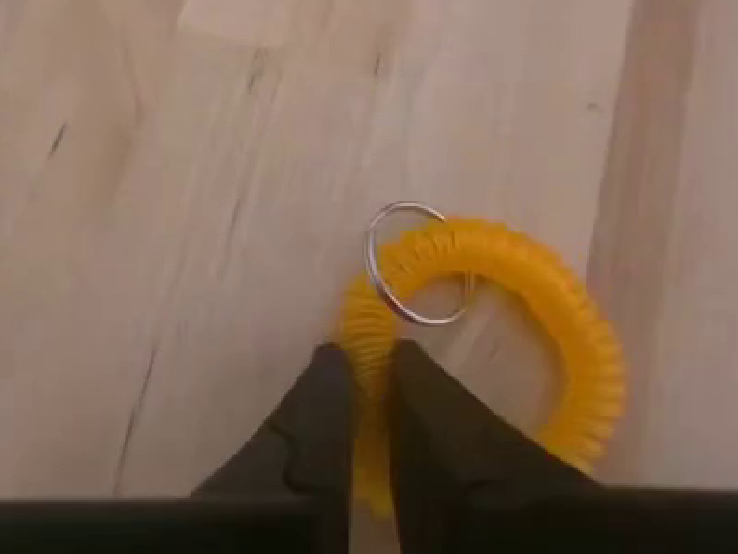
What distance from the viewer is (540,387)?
116 millimetres

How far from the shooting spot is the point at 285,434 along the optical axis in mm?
71

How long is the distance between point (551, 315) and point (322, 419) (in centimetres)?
5.5

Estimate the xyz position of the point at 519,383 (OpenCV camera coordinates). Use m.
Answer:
(0.028, 0.020, 0.115)

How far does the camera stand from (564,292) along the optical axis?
0.114 meters

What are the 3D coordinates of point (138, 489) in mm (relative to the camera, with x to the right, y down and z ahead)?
(-41, 38, 103)

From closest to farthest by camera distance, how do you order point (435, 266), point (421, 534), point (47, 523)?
point (47, 523)
point (421, 534)
point (435, 266)

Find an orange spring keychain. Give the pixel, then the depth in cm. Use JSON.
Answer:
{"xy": [506, 335], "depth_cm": 11.6}

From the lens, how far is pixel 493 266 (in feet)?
0.372

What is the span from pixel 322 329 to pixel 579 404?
0.048 m

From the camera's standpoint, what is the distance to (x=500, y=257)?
11.3cm

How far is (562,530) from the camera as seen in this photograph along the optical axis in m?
0.044

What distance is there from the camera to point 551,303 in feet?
0.373

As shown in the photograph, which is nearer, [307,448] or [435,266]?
[307,448]

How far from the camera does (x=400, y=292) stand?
11.2 cm

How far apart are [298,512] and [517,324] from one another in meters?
0.088

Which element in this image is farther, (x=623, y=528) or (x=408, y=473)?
(x=408, y=473)
